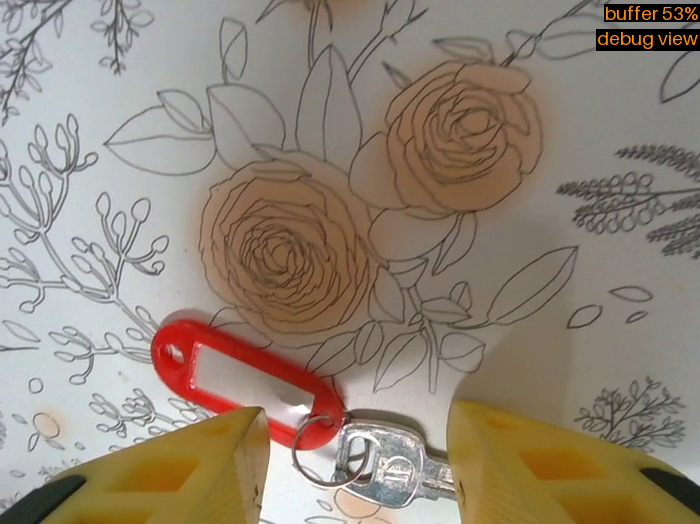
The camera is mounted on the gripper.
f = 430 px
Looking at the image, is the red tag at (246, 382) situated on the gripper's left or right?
left
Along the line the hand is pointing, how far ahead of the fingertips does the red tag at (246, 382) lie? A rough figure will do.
Around 1 centimetre forward.
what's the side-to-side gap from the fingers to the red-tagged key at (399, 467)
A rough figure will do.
About 1 centimetre to the right.
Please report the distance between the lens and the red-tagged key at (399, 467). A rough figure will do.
It's roughly 10 centimetres from the lens.
